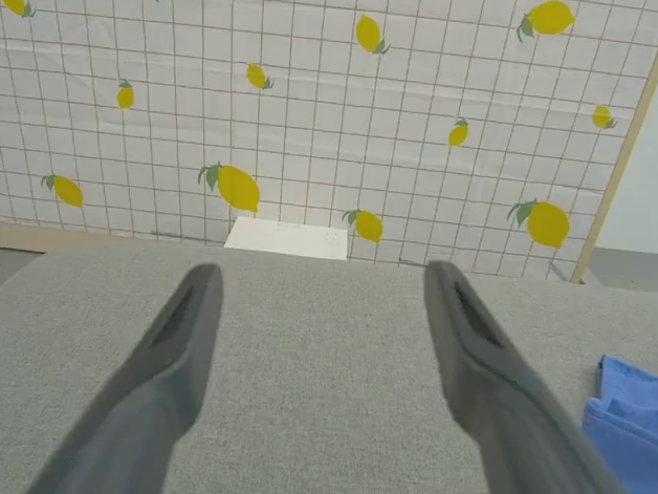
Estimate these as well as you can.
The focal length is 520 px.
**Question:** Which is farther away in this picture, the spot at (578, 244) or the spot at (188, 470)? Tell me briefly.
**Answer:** The spot at (578, 244), I'd say.

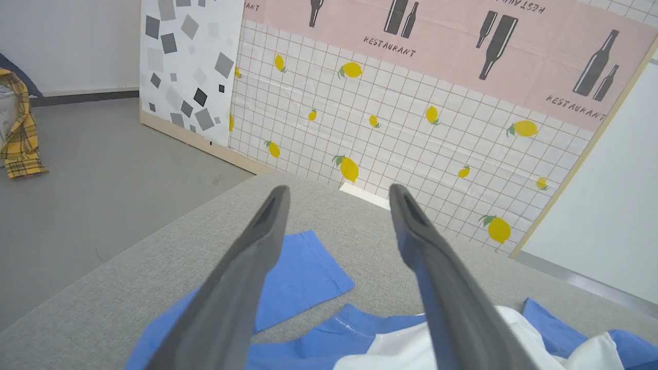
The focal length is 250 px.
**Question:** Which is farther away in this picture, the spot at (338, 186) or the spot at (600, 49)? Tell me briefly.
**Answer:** The spot at (338, 186), I'd say.

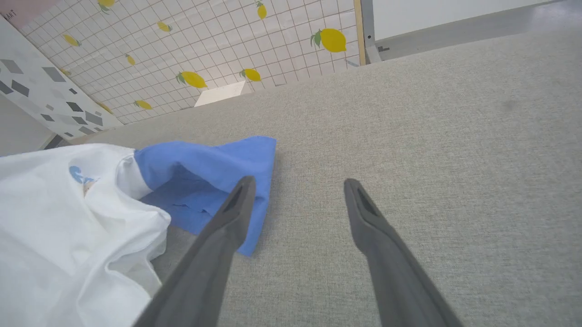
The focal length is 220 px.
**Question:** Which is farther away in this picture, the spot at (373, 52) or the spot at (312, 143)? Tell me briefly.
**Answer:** The spot at (373, 52), I'd say.

